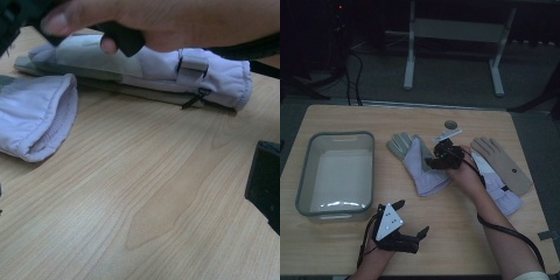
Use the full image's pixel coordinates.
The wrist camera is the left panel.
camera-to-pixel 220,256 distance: 147 millimeters
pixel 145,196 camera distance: 174 millimeters
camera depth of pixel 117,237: 143 millimeters
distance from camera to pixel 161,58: 275 millimeters
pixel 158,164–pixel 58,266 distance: 108 millimeters
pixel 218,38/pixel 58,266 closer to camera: pixel 58,266
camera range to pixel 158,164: 204 millimeters
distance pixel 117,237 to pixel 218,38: 158 millimeters
